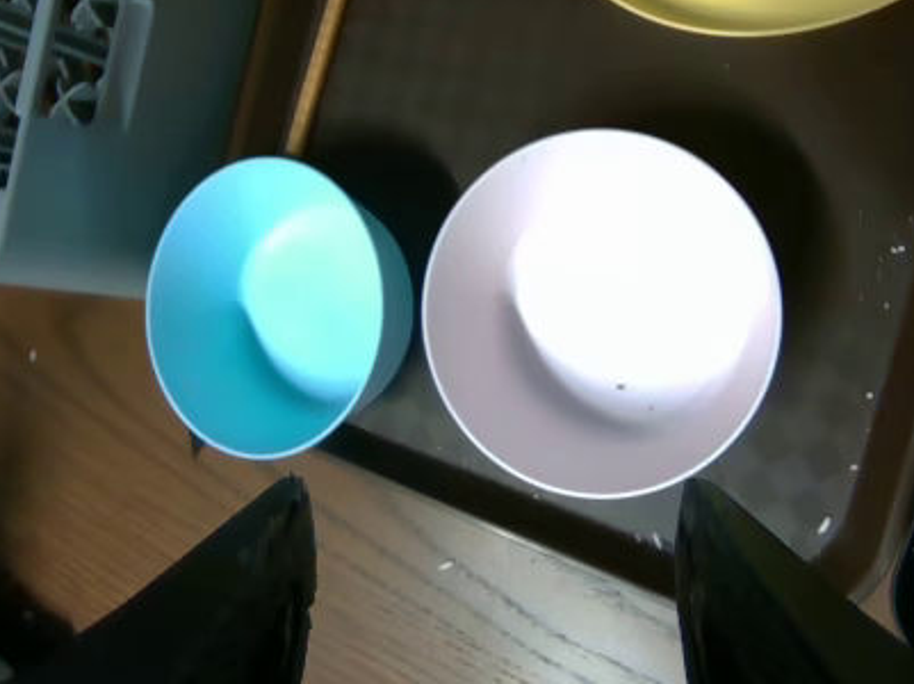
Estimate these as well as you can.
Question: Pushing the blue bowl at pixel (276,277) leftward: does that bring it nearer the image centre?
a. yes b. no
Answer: b

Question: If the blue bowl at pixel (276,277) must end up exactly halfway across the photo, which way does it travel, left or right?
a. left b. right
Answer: b

